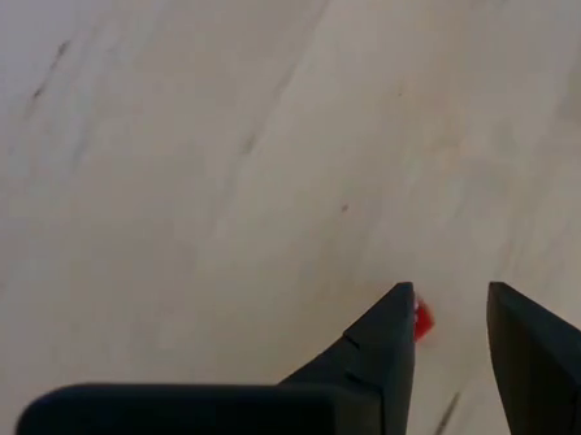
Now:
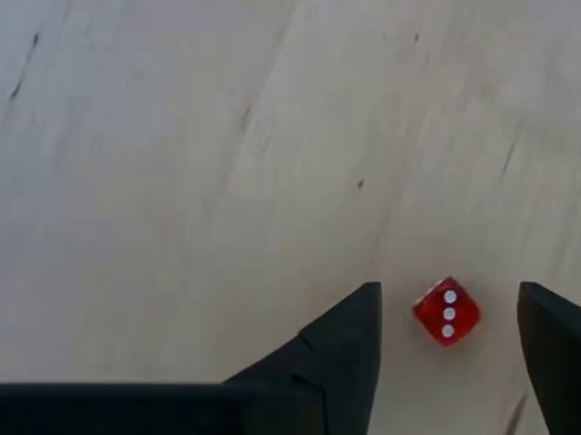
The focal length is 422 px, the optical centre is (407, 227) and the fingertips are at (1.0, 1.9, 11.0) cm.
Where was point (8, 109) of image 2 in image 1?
[29, 108]
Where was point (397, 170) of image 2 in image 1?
[374, 198]
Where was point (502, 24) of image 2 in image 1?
[469, 90]
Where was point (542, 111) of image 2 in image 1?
[492, 162]
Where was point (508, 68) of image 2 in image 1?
[471, 126]
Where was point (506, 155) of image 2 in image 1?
[461, 193]
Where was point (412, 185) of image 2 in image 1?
[386, 210]
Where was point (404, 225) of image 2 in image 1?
[378, 243]
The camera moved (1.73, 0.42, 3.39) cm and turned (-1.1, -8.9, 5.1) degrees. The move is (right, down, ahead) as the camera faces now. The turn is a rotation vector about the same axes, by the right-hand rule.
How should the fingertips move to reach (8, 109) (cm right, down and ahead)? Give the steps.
Match in image 1: (29, 108)
Lens distortion: small
With the camera's turn undone = (29, 108) rotated by (1.1, 8.9, -5.1) degrees = (124, 141)
Disparity in x = 124 - 8 = 116 px
Pixels from centre = 124 - 407 = -283 px
Depth = (focal length * move right - pixels from centre * move ahead) / disparity = (422 * 1.73 - (-283) * 3.39) / 116 = (730.06 - (-959.37)) / 116 = 1689.43 / 116 = 14.6 cm
Right of the camera ~ -14.0 cm
Down from the camera ~ -4.1 cm
From the fingertips = (right, down, depth) - fingertips = (-14.0, -4.1, 14.6) - (1.0, 1.9, 11.0) = (-15.0, -6.0, 3.6) cm
Would closing now pinch that exact spot? no
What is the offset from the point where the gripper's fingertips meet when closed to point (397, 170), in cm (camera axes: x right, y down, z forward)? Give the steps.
Match in image 1: (374, 198)
Lens distortion: small
With the camera's turn undone = (374, 198) rotated by (1.1, 8.9, -5.1) degrees = (437, 190)
Disparity in x = 437 - 397 = 40 px
Pixels from centre = 437 - 407 = 30 px
Depth = (focal length * move right - pixels from centre * move ahead) / disparity = (422 * 1.73 - 30 * 3.39) / 40 = (730.06 - 101.7) / 40 = 628.36 / 40 = 15.7 cm
Right of the camera = (x - centre x) * depth / focal length = (397 - 407) * 15.7 / 422 = -0.4 cm
Down from the camera = (y - centre y) * depth / focal length = (170 - 227) * 15.7 / 422 = -2.1 cm
From the fingertips = (right, down, depth) - fingertips = (-0.4, -2.1, 15.7) - (1.0, 1.9, 11.0) = (-1.4, -4.0, 4.7) cm
Would closing now pinch that exact spot? no
